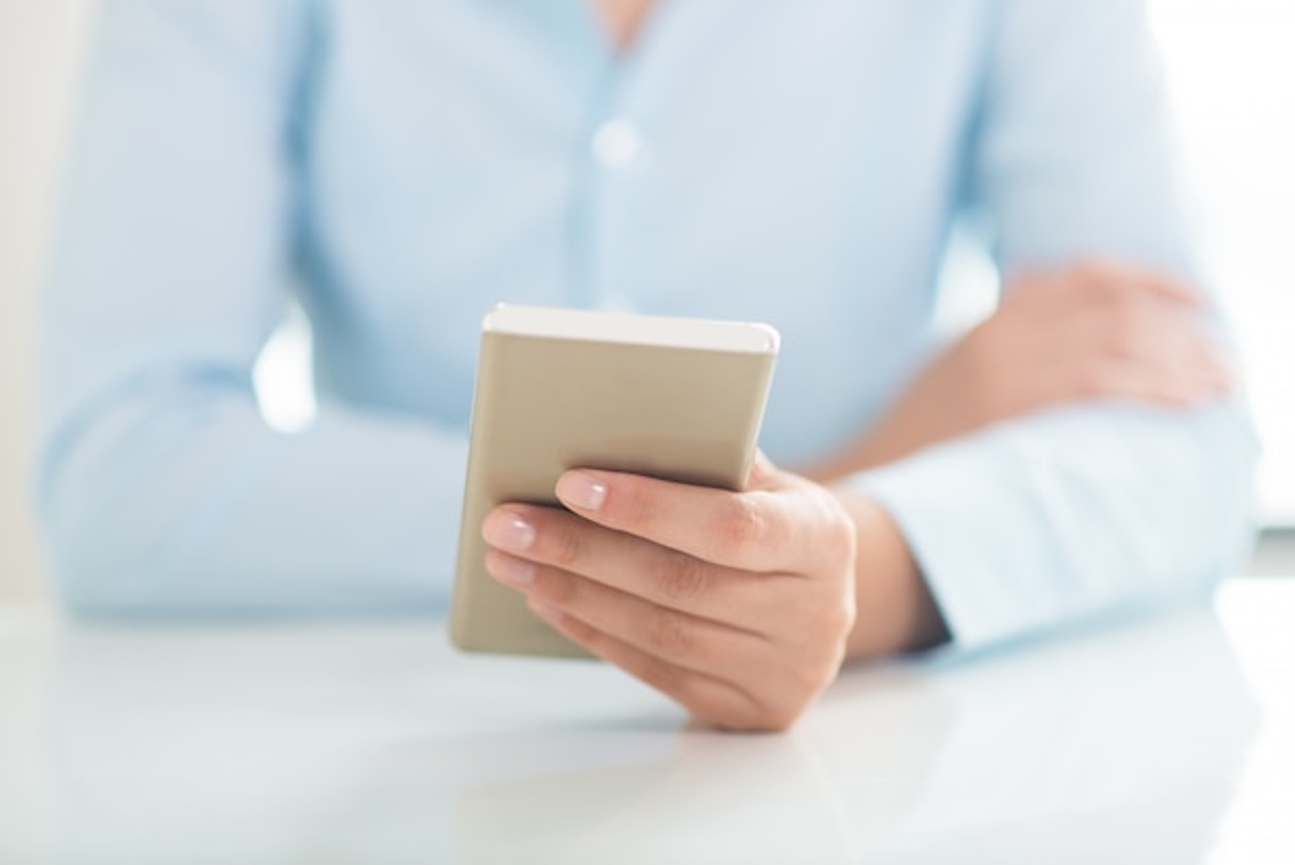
What does the smartphone seen at x=598, y=427 measure across in cm? Tell me briefly.
Just about 7.0 centimetres.
Find the depth of the smartphone seen at x=598, y=427. (in cm) Tell me briefly.
It's 56.9 centimetres away.
